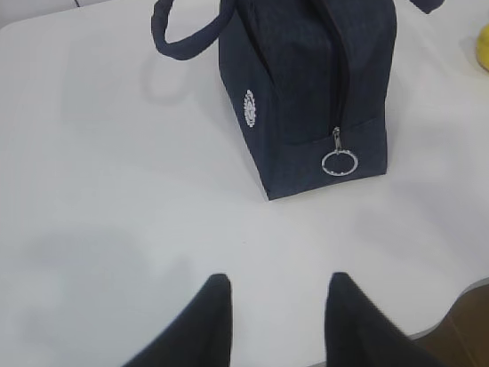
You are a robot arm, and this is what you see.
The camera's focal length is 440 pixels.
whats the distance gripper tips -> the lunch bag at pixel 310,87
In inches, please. About 9.0 in.
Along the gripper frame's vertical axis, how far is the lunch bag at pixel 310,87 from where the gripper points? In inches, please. 1.2 in up.
